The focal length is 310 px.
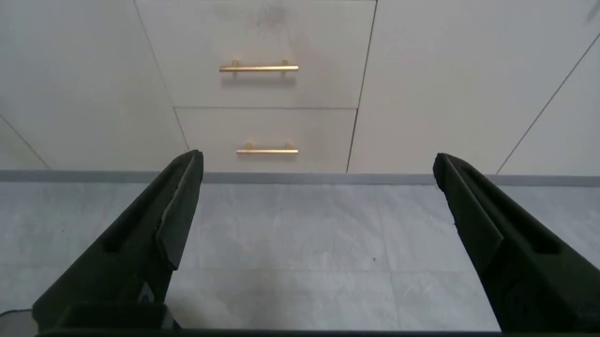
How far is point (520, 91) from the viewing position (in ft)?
2.35

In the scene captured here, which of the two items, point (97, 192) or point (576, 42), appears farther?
point (97, 192)

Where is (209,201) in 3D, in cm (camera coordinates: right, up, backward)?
(-26.5, -10.8, -92.5)

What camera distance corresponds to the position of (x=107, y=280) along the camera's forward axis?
68mm

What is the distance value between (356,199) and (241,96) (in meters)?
0.45

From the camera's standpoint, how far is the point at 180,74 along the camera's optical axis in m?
0.67

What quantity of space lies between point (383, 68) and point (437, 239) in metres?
0.48

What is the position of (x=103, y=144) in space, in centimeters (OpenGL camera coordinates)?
(-53.6, 5.8, -84.7)

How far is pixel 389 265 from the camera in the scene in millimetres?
782

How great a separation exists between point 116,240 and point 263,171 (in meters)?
0.86

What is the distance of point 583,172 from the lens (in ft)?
3.03

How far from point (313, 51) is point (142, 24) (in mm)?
335

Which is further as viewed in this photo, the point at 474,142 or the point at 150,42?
the point at 474,142

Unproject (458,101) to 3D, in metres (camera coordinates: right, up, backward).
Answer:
(0.391, 0.156, -0.741)

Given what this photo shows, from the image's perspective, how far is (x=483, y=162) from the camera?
2.963 feet

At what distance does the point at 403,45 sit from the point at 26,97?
0.87 meters

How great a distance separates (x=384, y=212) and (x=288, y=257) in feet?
1.00

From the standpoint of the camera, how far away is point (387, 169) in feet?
3.05

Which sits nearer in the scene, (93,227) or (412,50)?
(412,50)

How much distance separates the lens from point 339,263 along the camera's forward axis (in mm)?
786

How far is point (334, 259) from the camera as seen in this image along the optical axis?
0.79 meters
